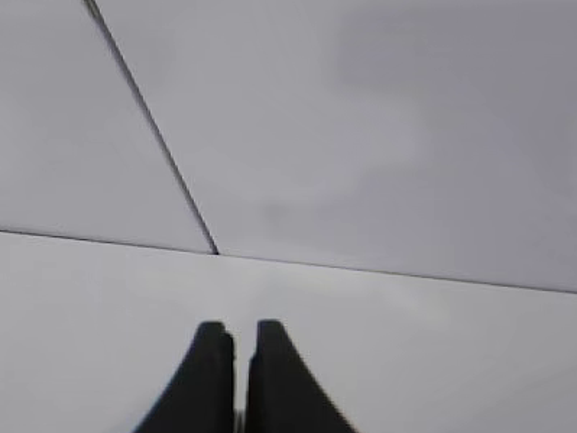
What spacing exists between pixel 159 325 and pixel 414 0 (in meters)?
0.22

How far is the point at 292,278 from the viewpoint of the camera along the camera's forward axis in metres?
0.37

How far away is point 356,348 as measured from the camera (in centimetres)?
34.2

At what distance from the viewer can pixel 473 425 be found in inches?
12.27

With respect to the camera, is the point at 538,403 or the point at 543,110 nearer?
the point at 543,110

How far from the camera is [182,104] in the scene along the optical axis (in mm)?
291

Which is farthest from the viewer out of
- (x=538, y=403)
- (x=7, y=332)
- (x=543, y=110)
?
(x=7, y=332)

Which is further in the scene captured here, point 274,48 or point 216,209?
point 216,209

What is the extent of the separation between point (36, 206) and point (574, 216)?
0.28 meters

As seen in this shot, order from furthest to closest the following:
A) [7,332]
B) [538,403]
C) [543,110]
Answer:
[7,332] → [538,403] → [543,110]

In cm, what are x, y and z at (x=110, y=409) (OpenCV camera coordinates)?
(-8.8, 9.5, 34.7)

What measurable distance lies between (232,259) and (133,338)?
67 mm

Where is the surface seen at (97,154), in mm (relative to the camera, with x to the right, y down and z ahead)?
(-92, -30, 336)

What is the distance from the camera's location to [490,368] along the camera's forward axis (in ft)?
1.07

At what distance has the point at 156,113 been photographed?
299mm

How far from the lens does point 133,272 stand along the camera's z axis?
15.47 inches

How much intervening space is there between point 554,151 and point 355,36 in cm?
8.5

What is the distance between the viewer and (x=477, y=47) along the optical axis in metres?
0.23

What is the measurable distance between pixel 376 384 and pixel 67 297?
17.9 centimetres

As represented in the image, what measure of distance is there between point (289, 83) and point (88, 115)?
100mm

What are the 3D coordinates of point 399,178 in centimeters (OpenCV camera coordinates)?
(4.6, -1.6, 29.8)

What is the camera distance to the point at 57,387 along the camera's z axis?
0.36 meters

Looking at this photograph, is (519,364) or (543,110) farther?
(519,364)
